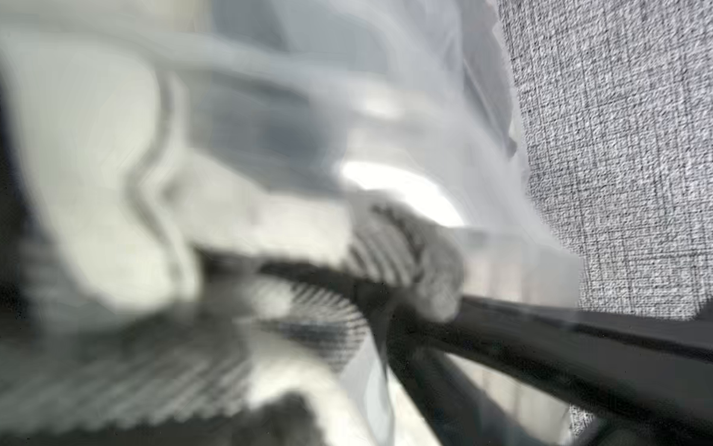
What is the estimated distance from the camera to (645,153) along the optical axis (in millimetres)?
503

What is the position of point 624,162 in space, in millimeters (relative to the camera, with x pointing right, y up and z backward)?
(326, 66, -516)

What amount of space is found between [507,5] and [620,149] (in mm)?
231

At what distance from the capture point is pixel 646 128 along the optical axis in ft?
1.645

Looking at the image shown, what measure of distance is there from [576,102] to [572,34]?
0.076 m

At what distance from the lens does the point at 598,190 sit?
534mm

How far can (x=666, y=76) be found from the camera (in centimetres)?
48.6

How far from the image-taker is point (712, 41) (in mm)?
462

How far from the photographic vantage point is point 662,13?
0.484 m

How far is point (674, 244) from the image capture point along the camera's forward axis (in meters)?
0.496

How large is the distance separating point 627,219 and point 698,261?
0.084 metres

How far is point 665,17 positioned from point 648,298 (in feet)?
0.996

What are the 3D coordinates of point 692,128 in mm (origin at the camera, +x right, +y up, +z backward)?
(372, 96, -477)

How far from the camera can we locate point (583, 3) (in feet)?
1.732

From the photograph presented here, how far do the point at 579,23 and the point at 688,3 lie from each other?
0.103 metres

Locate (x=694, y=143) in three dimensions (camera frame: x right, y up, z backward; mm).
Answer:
(376, 80, -477)

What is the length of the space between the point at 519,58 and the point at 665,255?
0.971 ft

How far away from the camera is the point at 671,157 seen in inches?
19.28
